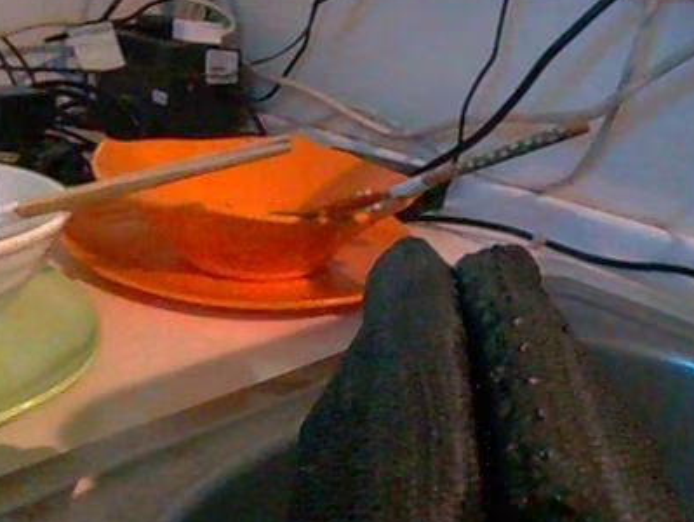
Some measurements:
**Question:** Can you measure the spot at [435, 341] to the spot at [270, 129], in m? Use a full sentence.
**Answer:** From the spot at [435, 341] to the spot at [270, 129] it is 0.661 m.

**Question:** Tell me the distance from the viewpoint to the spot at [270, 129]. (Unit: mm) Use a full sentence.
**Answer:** Along the camera's viewing axis, the spot at [270, 129] is 711 mm out.

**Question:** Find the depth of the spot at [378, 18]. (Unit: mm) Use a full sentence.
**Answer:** The spot at [378, 18] has a depth from the camera of 607 mm.

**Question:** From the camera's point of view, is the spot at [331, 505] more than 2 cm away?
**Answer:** yes

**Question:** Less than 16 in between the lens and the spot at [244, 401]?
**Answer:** yes

